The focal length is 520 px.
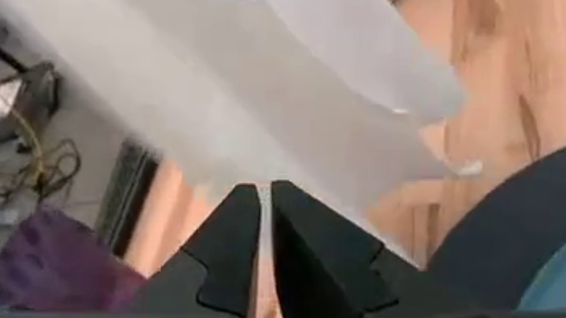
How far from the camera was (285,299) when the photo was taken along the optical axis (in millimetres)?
93

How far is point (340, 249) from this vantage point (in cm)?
7.6

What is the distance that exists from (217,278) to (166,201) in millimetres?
567

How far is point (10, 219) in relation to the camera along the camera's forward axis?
245.7 centimetres

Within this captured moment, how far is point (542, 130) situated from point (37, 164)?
103.18 inches

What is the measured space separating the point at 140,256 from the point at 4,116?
2.666 meters

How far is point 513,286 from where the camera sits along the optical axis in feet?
1.210

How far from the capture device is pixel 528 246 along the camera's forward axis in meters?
0.376

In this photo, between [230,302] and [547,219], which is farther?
[547,219]

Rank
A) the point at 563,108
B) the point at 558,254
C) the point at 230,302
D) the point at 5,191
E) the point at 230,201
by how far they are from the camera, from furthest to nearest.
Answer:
the point at 5,191
the point at 563,108
the point at 558,254
the point at 230,201
the point at 230,302

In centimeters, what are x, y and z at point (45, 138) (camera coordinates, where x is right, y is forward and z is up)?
(-129.9, 271.2, 10.6)

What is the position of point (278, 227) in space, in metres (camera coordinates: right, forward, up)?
(-0.001, 0.093, -0.012)

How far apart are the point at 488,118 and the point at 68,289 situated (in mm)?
374

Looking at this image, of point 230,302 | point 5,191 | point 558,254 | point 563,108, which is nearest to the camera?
point 230,302

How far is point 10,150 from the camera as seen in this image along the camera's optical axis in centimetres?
283.4

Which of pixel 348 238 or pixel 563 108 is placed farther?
pixel 563 108

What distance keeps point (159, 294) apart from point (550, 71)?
1.456ft

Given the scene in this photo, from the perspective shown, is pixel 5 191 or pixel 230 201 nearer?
pixel 230 201

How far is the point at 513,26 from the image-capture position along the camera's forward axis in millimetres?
474

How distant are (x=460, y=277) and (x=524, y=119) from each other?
0.439 feet

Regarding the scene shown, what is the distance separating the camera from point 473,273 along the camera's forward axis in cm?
38.6

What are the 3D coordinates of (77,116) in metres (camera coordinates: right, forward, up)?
(-1.084, 2.629, 0.222)

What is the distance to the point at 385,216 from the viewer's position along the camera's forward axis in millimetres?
451
